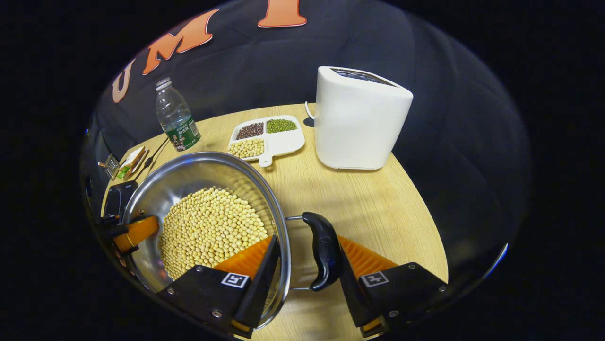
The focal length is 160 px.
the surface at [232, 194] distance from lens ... 19.3 cm
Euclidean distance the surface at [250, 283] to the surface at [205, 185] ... 18.1 cm
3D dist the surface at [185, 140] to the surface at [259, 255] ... 22.2 cm
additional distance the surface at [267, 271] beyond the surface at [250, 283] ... 2.5 cm
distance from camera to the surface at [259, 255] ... 10.2 cm
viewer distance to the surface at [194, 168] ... 17.8 cm
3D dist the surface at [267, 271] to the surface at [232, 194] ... 13.3 cm
